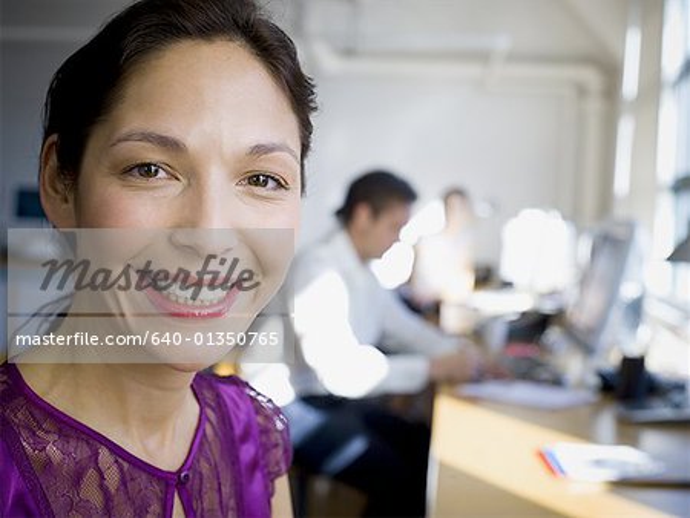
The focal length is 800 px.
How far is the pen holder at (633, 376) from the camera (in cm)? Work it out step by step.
Opposite edges: (631, 356), (632, 402)
Real span ≈ 10.9 cm
Apparent span = √((632 - 631)² + (402 - 356)²) = 46 px
Depth = focal length · real span / apparent span = 800 · 10.9 / 46 = 189.6 cm
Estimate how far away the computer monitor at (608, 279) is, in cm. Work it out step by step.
Opposite edges: (630, 221), (585, 351)
Real span ≈ 36.9 cm
Apparent span = √((630 - 585)² + (351 - 221)²) = 138 px
Depth = focal length · real span / apparent span = 800 · 36.9 / 138 = 213.9 cm
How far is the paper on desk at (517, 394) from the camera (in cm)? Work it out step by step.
Opposite edges: (459, 385), (592, 403)
Real span ≈ 32.4 cm
Apparent span = √((592 - 459)² + (403 - 385)²) = 134 px
Depth = focal length · real span / apparent span = 800 · 32.4 / 134 = 193.4 cm
